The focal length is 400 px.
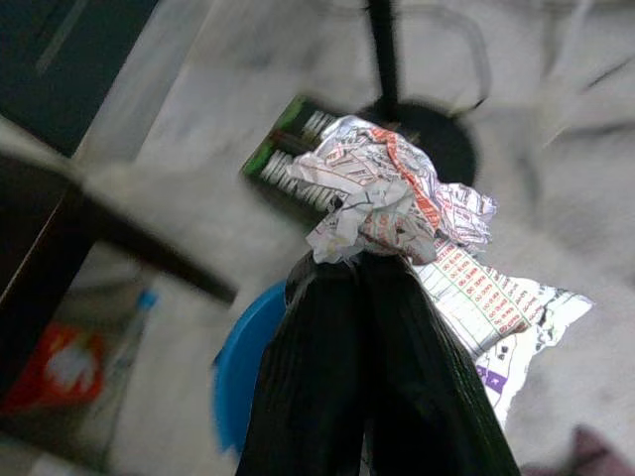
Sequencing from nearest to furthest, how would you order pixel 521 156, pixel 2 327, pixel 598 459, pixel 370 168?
pixel 370 168 < pixel 2 327 < pixel 598 459 < pixel 521 156

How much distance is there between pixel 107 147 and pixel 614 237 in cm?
97.9

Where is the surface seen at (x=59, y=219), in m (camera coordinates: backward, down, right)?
(-0.333, -0.011, -0.216)

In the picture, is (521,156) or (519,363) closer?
(519,363)

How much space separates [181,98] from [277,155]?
1.231 feet

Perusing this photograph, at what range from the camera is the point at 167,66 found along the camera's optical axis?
2.992 feet

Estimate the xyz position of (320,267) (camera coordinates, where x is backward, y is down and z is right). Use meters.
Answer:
(-0.071, 0.006, 0.001)

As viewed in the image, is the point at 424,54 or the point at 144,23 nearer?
the point at 424,54

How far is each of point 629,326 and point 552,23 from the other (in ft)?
1.931

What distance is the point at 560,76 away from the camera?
28.82 inches

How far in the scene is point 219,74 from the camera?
0.880 meters

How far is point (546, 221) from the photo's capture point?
648 millimetres

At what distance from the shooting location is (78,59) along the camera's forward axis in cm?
83.5

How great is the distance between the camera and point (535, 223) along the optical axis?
2.133 feet

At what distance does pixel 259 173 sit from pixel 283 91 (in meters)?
0.281

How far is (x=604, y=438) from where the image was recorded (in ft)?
1.791

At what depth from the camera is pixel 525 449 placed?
0.561 meters

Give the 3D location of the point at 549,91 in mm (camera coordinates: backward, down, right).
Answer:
(-724, -259, 426)

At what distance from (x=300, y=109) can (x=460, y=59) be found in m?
0.367

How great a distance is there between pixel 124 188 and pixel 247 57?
1.288 feet

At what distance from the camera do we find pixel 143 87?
90.3 centimetres

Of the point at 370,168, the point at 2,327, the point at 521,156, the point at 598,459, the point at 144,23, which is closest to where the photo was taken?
the point at 370,168
